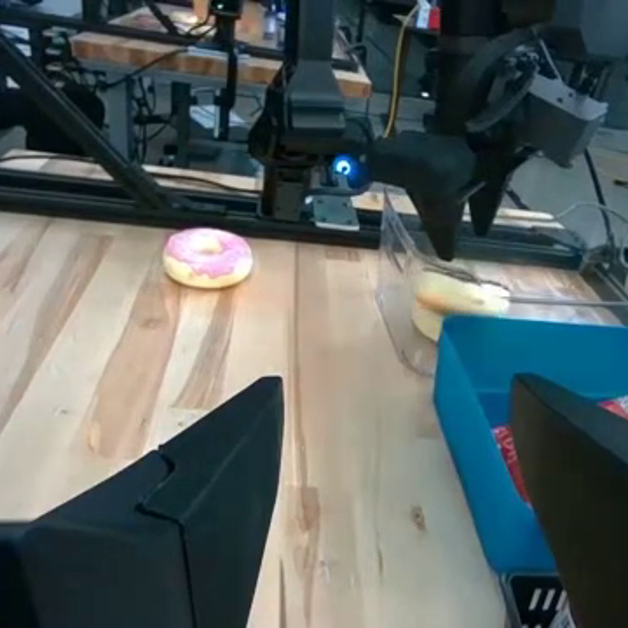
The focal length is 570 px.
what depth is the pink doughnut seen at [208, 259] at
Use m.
Maybe 0.527 m.
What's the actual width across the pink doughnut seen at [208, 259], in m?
I'd estimate 0.081 m.
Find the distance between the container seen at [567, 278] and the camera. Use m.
Close to 0.677 m.
